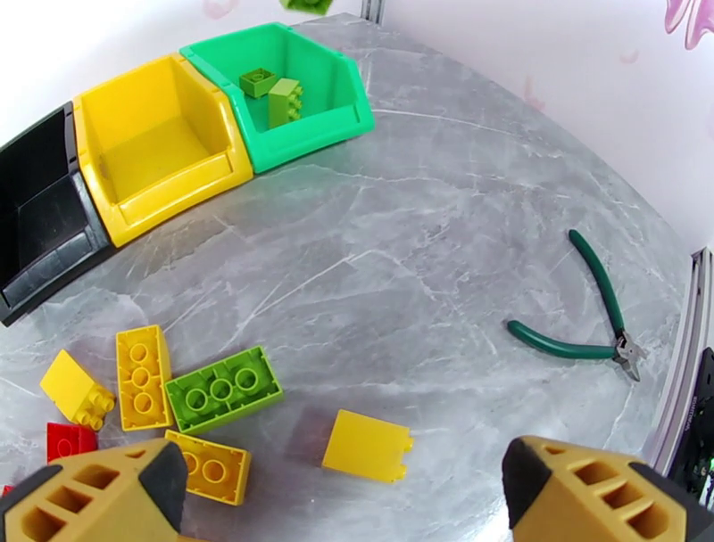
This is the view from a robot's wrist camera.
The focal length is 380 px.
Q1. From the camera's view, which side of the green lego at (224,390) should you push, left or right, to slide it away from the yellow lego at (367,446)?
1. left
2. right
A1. 2. right

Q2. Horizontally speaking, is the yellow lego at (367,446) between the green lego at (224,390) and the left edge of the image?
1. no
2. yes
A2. 1. no

